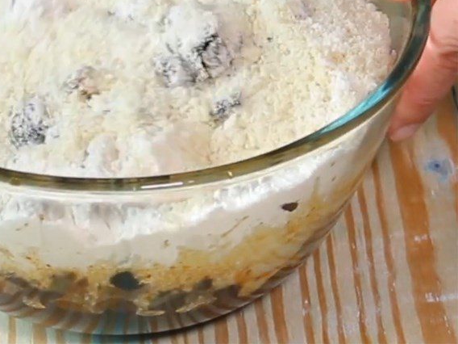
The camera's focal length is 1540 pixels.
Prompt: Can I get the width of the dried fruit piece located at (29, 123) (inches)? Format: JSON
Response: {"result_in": 0.5}

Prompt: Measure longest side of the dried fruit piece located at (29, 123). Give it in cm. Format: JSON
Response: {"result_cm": 1.9}

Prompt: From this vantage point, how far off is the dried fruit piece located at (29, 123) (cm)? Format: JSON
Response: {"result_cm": 53.6}

